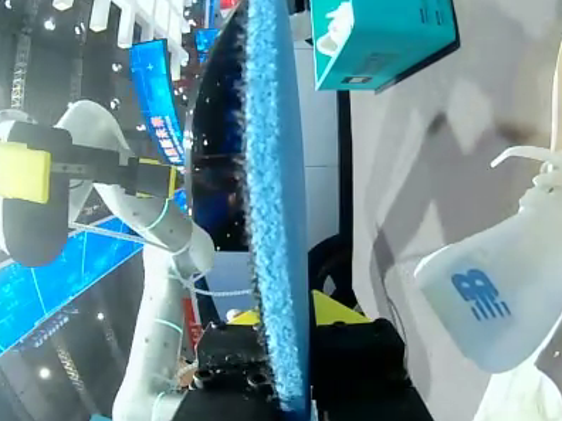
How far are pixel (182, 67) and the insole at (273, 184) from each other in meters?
6.97 meters
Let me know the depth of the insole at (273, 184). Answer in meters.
0.05 meters
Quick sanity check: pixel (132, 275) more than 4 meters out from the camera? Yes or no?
Yes
